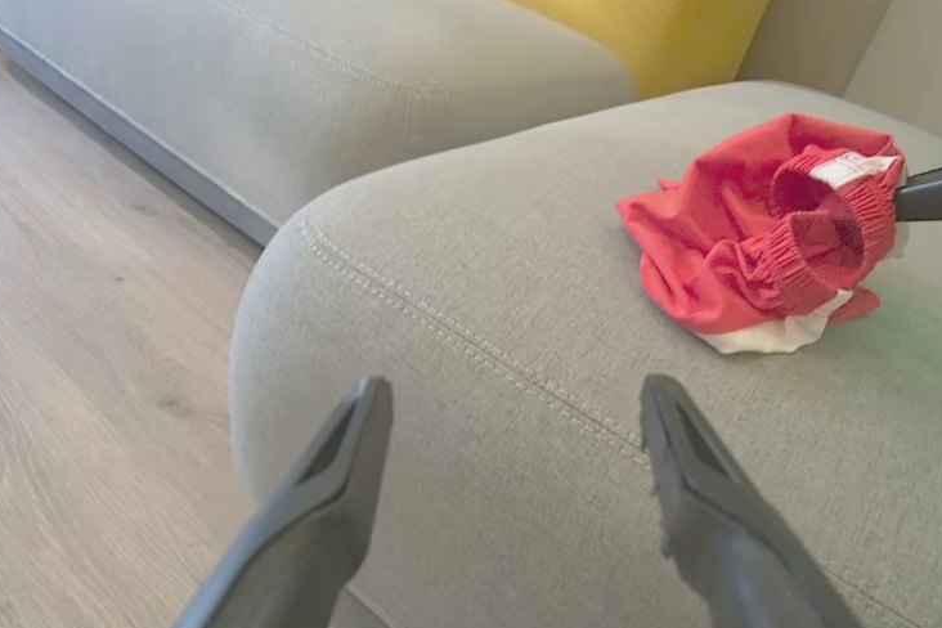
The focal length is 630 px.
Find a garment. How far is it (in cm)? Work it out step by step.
Pixel: (762, 233)
Endpoints: (655, 300), (903, 170)
Apparent size = √((903 − 655)² + (300 − 170)²) = 280 px
Real size ≈ 14.4 cm
Distance = focal length × real size ÷ apparent size = 630 × 14.4 ÷ 280 = 32.4 cm
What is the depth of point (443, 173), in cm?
43.2
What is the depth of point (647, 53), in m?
1.015
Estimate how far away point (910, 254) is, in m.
0.471
